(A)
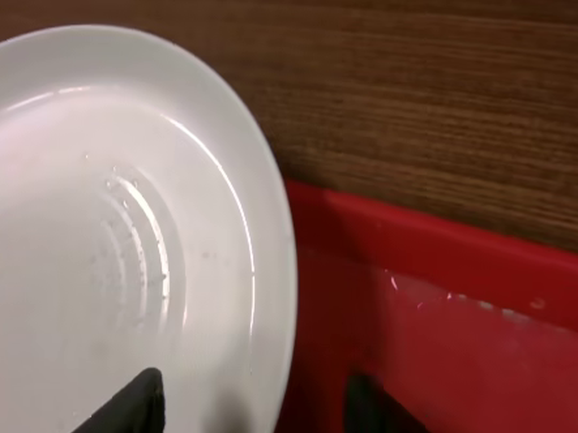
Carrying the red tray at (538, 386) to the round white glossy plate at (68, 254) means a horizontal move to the left in the frame.
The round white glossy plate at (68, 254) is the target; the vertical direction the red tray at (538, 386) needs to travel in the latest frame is up.
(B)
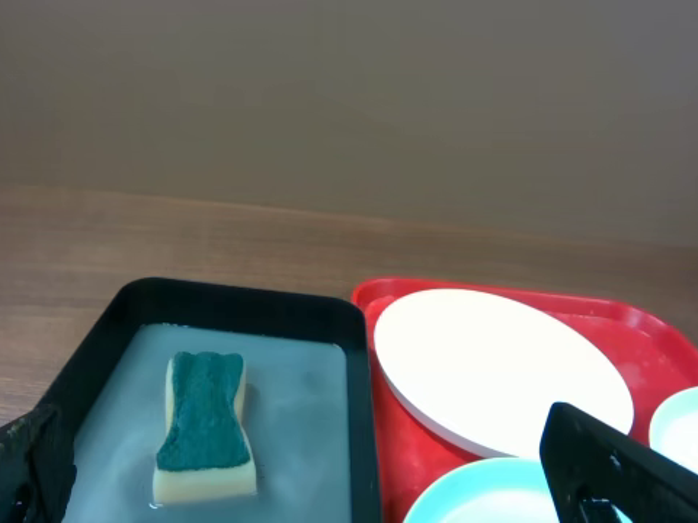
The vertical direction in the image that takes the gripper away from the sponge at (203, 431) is up.
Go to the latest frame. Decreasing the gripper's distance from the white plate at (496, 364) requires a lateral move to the right.
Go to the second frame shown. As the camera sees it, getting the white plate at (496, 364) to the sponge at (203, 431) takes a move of 21.0 cm left, 1.3 cm down and 11.5 cm back.
